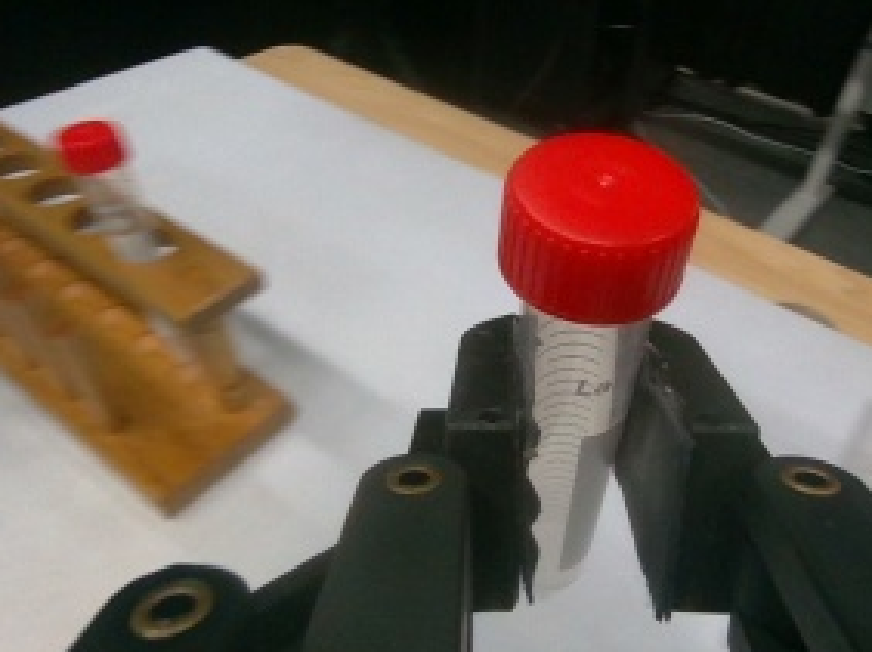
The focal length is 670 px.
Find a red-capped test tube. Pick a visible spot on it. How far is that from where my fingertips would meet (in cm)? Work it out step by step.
Where the fingertips would meet: at (559, 378), depth ≈ 11.2 cm
Red-capped test tube: at (91, 143), depth ≈ 21.9 cm
Forward = object depth − fingertip depth = 21.9 − 11.2 = 10.7 cm
Right of the fingertips ≈ -14.5 cm
Down from the fingertips ≈ -7.1 cm
Distance = √(forward² + right² + down²) = √(10.7² + (-14.5)² + (-7.1)²) = 19.4 cm
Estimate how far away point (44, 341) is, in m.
0.266
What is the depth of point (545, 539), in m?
0.101
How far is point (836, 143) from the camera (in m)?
1.534
